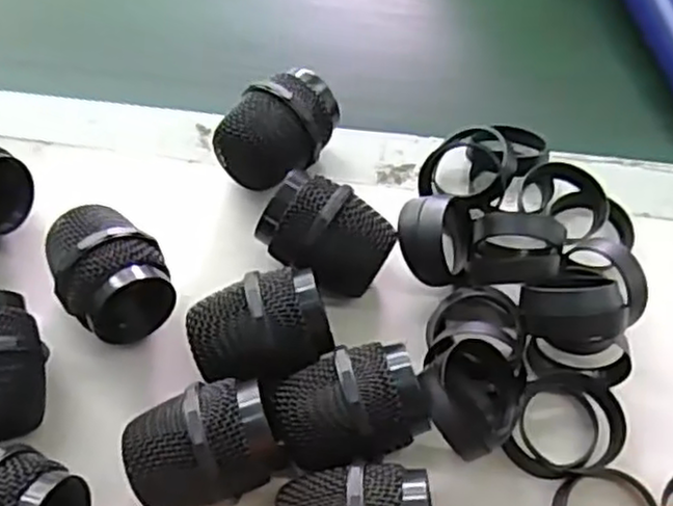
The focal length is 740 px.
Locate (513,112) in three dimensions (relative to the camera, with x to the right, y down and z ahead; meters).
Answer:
(0.118, -0.093, 0.496)

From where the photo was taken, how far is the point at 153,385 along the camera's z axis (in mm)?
332

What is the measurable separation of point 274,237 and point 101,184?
10.9 cm

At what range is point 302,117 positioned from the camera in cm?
36.2

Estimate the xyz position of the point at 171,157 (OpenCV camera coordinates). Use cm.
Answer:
(-8.9, -5.1, 39.8)

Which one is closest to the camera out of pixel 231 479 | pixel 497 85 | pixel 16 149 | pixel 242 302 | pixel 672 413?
pixel 231 479

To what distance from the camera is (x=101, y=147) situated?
0.41 meters

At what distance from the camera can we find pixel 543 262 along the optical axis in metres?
0.34

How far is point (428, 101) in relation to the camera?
52.1cm

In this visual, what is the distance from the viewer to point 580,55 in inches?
19.19

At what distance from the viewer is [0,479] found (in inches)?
10.36

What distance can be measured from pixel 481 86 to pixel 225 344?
0.969ft

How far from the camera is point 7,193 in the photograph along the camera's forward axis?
0.35 metres

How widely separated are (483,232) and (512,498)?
0.12m

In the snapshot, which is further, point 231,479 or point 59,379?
point 59,379

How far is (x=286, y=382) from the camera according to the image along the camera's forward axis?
300 mm

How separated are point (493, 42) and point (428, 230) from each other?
0.778ft

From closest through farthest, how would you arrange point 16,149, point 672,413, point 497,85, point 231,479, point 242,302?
point 231,479 < point 242,302 < point 672,413 < point 16,149 < point 497,85

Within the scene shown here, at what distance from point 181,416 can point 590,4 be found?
0.39 meters

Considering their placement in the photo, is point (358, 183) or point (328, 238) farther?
point (358, 183)

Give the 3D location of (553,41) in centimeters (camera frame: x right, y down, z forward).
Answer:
(14.5, -14.1, 50.1)

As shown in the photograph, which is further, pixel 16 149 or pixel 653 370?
pixel 16 149
